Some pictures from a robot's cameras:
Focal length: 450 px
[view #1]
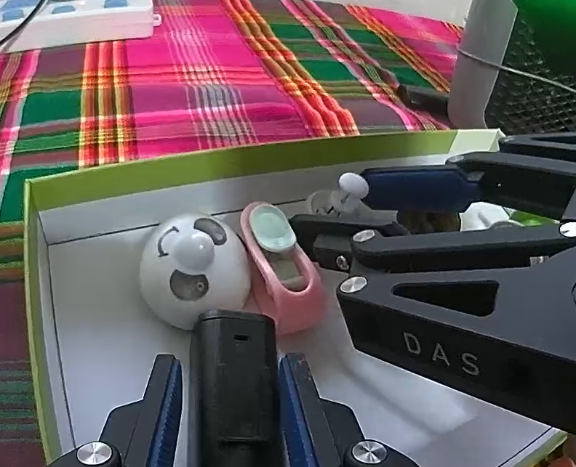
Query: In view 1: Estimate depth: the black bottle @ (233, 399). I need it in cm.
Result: ~11.2 cm
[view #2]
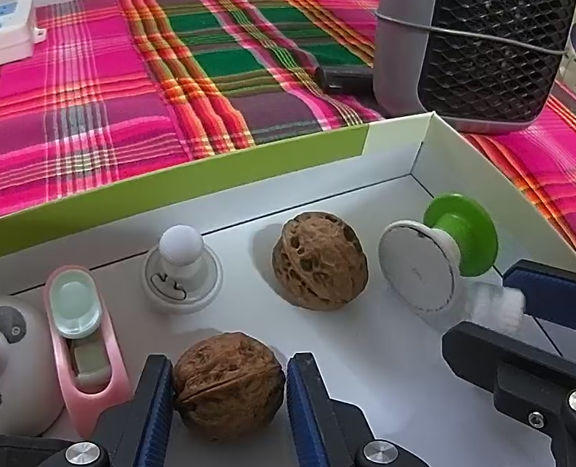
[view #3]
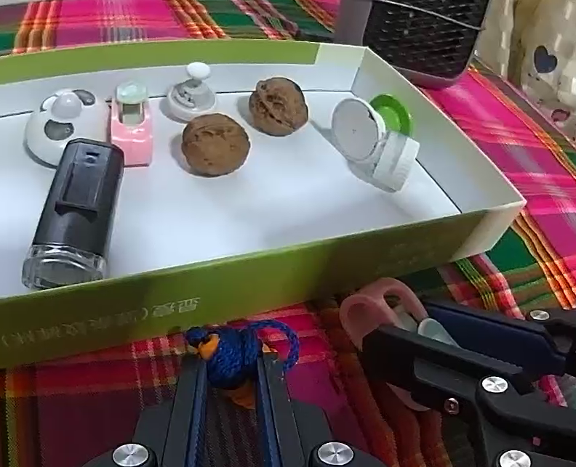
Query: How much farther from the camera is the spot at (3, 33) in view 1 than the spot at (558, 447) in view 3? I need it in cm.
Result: 18.0 cm
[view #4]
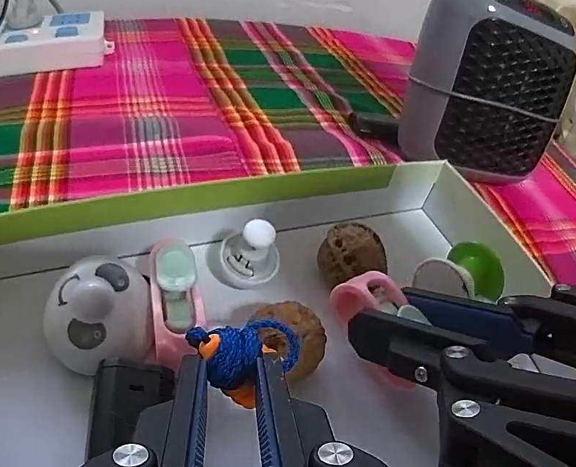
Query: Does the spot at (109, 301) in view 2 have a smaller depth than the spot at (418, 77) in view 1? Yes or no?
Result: yes
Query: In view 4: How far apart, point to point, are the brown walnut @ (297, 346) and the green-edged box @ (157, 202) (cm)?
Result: ~7.9 cm
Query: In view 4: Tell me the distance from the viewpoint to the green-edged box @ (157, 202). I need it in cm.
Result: ~16.7 cm
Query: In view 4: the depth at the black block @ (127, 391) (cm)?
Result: ~12.1 cm
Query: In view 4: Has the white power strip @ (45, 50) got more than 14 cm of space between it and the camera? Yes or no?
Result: yes
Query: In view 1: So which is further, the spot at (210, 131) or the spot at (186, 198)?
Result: the spot at (210, 131)
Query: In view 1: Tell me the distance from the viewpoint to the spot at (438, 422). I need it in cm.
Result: ~14.5 cm
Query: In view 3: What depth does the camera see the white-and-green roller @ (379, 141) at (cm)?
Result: ~21.3 cm
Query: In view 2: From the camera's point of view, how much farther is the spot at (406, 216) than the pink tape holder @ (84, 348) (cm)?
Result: ~7.9 cm
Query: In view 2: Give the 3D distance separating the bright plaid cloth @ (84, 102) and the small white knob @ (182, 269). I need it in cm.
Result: ~14.7 cm
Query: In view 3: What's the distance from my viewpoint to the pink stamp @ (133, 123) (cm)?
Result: ~18.3 cm
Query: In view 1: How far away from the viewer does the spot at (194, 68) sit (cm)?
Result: ~28.5 cm
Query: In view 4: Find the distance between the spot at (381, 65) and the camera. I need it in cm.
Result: ~42.5 cm
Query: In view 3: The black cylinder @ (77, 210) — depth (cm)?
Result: ~13.4 cm
